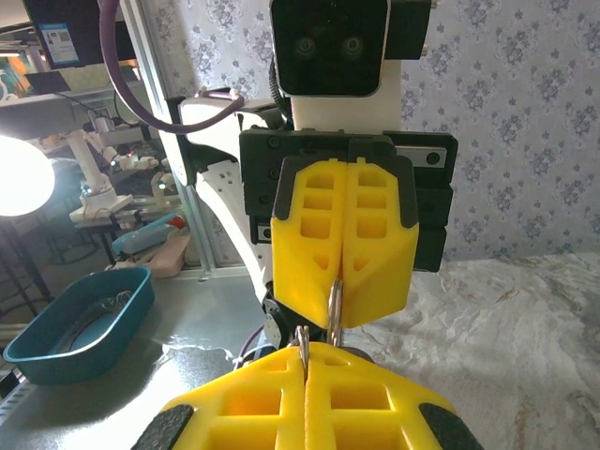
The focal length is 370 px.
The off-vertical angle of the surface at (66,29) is 5 deg.
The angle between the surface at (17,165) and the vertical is 26 deg.
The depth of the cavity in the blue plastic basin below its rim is 6 cm.
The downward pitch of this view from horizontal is 25 deg.
